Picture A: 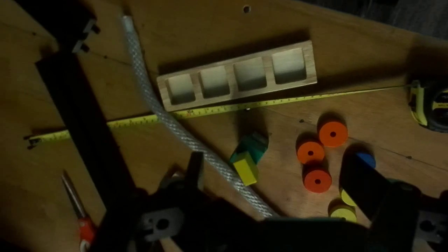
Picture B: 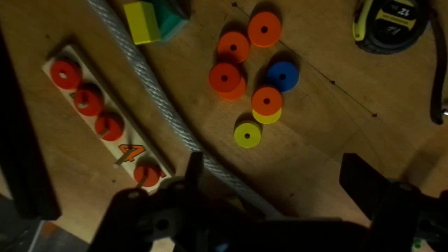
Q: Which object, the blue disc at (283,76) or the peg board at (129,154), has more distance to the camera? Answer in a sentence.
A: Of the blue disc at (283,76) and the peg board at (129,154), the one farther from the camera is the peg board.
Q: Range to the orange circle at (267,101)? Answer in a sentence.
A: The depth of the orange circle at (267,101) is 30.8cm.
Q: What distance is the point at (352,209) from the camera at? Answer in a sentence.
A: The distance from the camera to the point at (352,209) comes out to 37.2cm.
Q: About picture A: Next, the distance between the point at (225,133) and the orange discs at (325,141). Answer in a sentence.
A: The distance from the point at (225,133) to the orange discs at (325,141) is 13.8cm.
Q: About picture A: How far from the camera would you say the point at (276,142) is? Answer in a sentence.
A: Along the camera's viewing axis, the point at (276,142) is 36.8cm out.
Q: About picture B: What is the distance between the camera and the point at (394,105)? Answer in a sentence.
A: The estimated depth of the point at (394,105) from the camera is 30.7cm.
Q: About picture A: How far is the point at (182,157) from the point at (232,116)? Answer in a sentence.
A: The straight-line distance between the point at (182,157) and the point at (232,116) is 10.7cm.
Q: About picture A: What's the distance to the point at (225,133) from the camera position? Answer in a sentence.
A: From where the picture was taken, the point at (225,133) is about 38.2cm away.
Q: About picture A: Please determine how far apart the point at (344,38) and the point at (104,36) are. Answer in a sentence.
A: distance from the point at (344,38) to the point at (104,36) is roughly 33.5cm
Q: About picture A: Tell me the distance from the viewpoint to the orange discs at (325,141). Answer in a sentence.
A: The orange discs at (325,141) lie at roughly 34.3cm from the camera.
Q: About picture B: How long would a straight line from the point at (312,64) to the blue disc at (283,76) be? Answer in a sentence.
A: The vector from the point at (312,64) to the blue disc at (283,76) has a length of 3.6cm.
